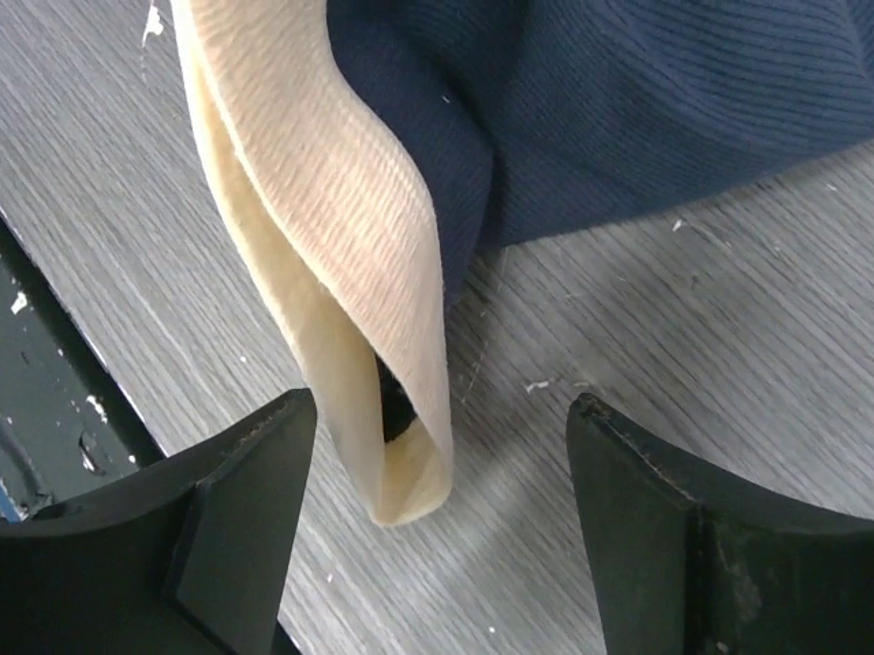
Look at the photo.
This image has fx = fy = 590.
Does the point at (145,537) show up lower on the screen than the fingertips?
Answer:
Yes.
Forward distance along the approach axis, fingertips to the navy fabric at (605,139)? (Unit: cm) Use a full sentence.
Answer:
Along the gripper's pointing direction, the navy fabric lies ahead of the fingertips by 3.6 cm.
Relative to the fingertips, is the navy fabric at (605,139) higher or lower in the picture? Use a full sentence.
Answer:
The navy fabric at (605,139) is higher in the picture.
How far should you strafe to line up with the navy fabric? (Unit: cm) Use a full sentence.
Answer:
The lateral offset of the navy fabric from the gripper fingertips is 3.8 cm right.
